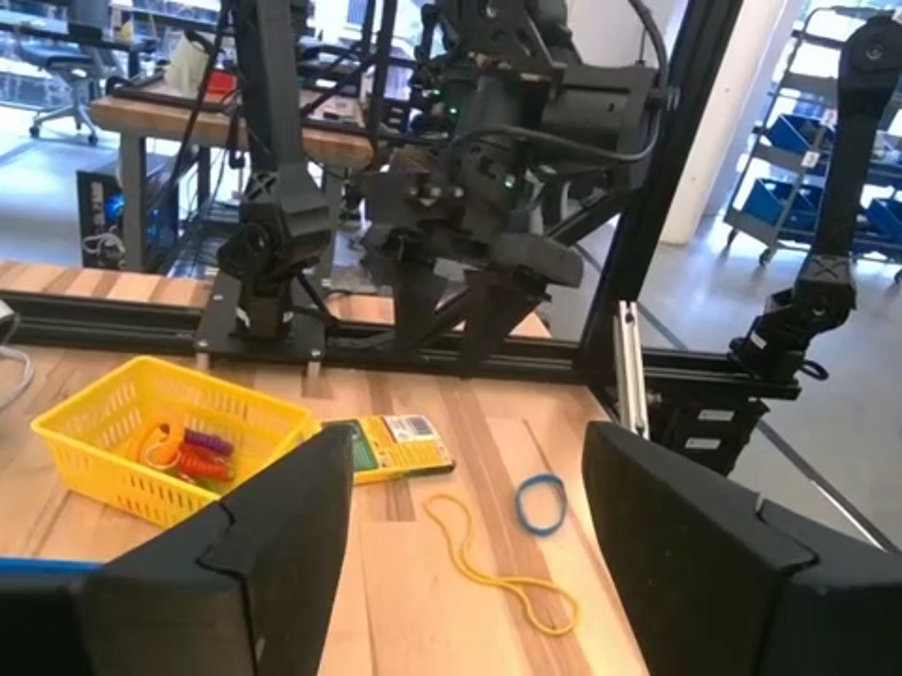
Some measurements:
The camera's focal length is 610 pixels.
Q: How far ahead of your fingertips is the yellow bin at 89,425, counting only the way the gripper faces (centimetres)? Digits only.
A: 29.0
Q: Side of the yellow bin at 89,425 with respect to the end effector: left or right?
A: left
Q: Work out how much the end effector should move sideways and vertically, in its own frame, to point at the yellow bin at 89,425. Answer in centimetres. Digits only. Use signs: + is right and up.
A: -24.9, -14.7
